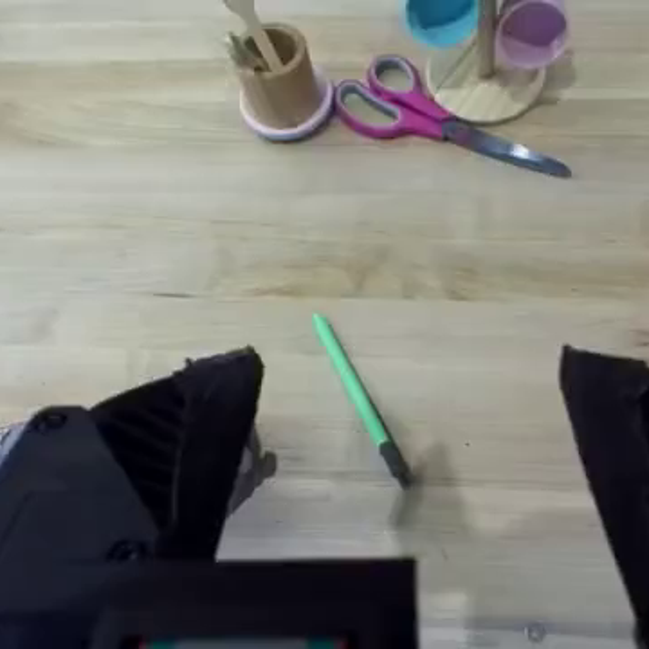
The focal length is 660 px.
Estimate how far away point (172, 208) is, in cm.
54.5
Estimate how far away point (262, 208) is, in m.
0.538
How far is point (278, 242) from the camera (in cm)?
52.6
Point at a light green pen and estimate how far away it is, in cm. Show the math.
Position in the image: (352, 384)
Endpoints: (313, 315), (408, 486)
Size in the image = √((408 − 313)² + (486 − 315)²) = 196 px
True size ≈ 14.5 cm
Distance = focal length × true size / size in the image = 660 × 14.5 / 196 = 48.8 cm
